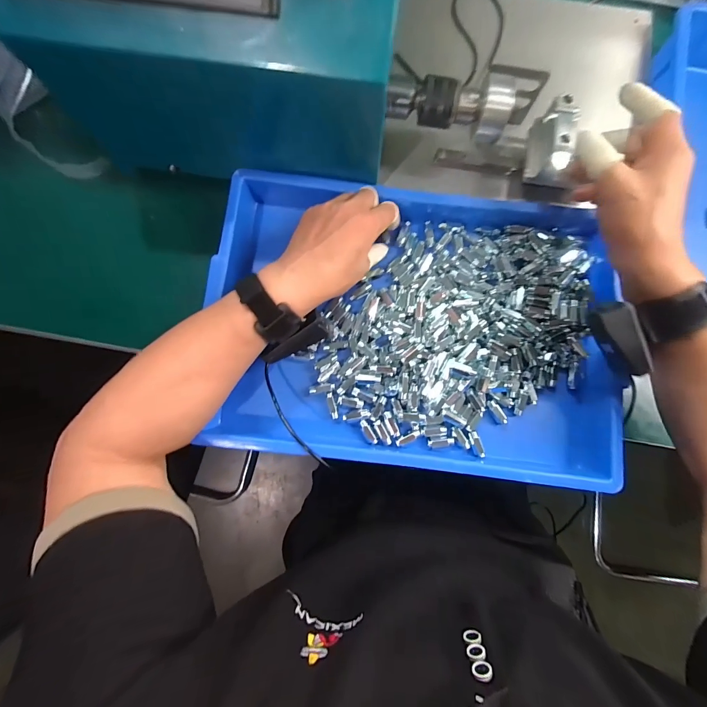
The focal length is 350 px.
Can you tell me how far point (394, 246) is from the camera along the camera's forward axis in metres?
0.405

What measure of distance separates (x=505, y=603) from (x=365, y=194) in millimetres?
387

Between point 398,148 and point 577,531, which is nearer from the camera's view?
point 398,148

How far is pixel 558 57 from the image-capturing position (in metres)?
0.428

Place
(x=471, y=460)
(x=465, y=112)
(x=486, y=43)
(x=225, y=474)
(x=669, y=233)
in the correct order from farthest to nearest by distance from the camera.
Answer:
(x=225, y=474) > (x=486, y=43) > (x=471, y=460) > (x=465, y=112) > (x=669, y=233)

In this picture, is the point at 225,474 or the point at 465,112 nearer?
the point at 465,112

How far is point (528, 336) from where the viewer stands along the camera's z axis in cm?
37.6

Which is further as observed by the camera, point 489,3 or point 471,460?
point 489,3

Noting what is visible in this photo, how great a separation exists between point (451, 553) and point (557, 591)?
0.650ft

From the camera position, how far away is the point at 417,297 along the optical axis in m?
0.382

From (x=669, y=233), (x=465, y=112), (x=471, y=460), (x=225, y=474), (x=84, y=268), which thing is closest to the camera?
(x=669, y=233)

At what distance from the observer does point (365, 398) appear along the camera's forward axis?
0.378 m

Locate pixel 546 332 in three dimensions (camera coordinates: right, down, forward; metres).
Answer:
(0.213, -0.024, 0.382)

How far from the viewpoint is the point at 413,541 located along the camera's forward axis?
38.3 cm

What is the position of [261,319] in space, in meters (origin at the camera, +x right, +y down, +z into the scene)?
(-0.079, -0.029, 0.299)

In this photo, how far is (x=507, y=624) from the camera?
256mm

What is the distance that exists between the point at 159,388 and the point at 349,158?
0.303 metres

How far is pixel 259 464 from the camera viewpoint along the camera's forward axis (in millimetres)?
1116

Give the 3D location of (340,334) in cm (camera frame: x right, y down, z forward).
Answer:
(-1.4, -2.1, 38.9)

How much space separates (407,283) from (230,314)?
0.198m

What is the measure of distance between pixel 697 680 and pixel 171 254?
103.5 cm

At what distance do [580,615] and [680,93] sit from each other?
0.611 m

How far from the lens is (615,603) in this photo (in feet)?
3.304
